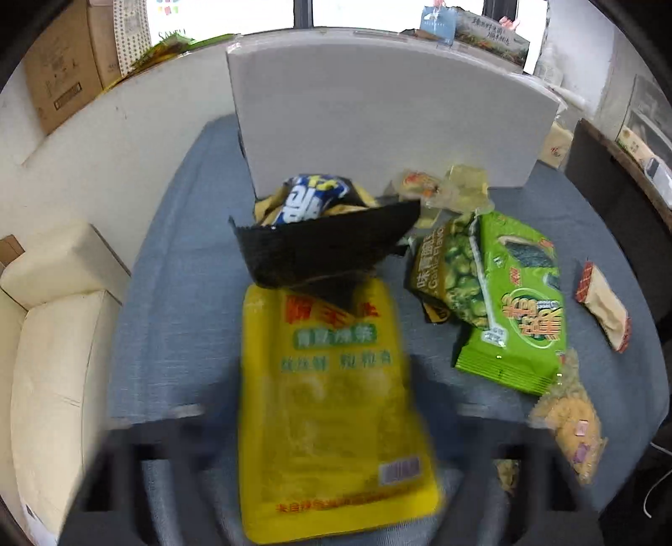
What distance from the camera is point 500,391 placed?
115 mm

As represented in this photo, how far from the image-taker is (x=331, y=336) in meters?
0.112

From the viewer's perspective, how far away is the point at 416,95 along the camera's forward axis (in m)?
0.120

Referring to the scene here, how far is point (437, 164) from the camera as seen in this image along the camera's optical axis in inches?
6.81

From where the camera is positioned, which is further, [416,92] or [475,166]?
[475,166]

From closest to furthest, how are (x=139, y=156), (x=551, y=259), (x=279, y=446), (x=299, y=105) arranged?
(x=279, y=446) → (x=299, y=105) → (x=551, y=259) → (x=139, y=156)

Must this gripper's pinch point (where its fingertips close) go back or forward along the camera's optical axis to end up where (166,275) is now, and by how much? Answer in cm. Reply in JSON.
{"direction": "forward", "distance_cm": 2.5}

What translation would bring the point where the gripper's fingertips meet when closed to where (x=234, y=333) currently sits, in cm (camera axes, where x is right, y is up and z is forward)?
(-5.3, 1.1, 0.4)

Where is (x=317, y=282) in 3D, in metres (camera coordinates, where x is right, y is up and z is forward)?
(-0.006, 0.004, 0.115)

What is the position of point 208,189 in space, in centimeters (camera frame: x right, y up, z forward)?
(-11.3, 9.3, 20.6)

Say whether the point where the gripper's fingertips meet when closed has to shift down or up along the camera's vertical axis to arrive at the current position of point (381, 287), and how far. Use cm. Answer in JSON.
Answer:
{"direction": "up", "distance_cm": 3.6}

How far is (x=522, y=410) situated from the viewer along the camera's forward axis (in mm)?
108

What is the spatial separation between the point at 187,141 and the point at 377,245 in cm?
43.5

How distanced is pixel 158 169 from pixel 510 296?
0.546m

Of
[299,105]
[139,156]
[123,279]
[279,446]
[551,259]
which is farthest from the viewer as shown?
[123,279]

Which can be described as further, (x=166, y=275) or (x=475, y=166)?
(x=475, y=166)

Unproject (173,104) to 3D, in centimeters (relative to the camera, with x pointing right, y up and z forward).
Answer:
(-25.5, 30.0, 27.5)

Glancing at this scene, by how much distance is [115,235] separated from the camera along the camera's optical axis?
1.539ft

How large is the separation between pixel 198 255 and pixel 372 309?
126 mm

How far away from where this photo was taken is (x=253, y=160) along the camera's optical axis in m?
0.137

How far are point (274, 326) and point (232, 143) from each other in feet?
0.832

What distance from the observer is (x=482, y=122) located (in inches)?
5.62

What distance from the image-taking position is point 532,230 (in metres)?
0.162

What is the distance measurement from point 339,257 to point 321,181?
0.031 meters

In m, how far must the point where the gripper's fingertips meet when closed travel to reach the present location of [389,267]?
0.067

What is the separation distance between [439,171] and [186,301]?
8.27 inches

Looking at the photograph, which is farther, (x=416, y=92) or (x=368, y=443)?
(x=416, y=92)
